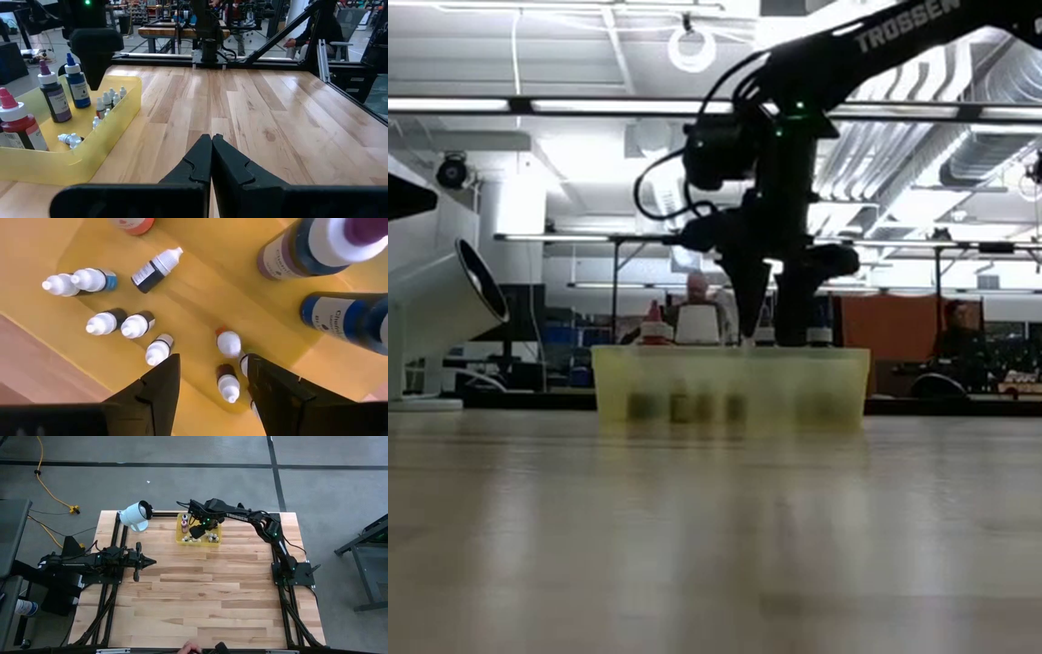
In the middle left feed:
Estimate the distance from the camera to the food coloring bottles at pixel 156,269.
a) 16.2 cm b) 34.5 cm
a
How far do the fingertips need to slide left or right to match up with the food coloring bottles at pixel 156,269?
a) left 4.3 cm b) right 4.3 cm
a
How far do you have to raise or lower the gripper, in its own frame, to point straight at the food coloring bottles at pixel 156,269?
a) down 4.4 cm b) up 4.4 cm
b
